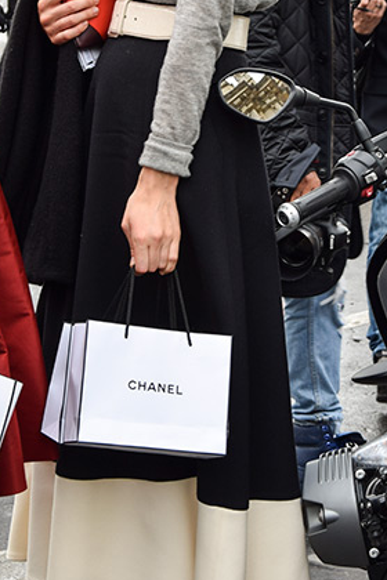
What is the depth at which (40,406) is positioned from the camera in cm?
277

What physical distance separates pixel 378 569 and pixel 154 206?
29.3 inches

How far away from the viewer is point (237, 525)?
9.23 ft

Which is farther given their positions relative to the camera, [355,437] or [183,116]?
[355,437]

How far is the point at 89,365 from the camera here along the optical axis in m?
2.68

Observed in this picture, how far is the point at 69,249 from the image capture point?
2915 mm

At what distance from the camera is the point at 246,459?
2823 millimetres

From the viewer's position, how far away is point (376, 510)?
2.60m

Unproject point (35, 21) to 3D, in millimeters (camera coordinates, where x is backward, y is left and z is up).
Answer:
(-2952, 319, 539)

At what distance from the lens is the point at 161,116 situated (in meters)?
2.64

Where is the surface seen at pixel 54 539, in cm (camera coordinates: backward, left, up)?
(-293, 27, -48)

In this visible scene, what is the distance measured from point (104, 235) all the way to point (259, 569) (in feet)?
2.30

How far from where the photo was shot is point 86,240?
9.25ft

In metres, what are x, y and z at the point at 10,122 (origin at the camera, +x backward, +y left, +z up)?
(-3.00, 0.37, 0.34)

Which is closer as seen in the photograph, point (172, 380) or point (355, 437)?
point (172, 380)

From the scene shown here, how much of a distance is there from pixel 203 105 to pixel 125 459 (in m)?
0.70

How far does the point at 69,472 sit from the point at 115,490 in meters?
0.10

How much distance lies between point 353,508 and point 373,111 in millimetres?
3262

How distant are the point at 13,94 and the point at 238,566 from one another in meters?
1.02

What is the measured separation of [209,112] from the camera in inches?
109
